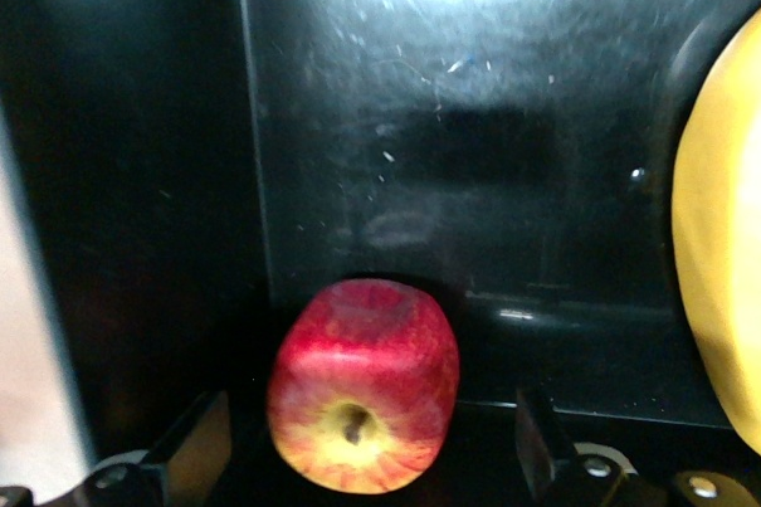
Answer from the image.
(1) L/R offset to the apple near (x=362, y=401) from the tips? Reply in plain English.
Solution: It's 0.003 metres to the left.
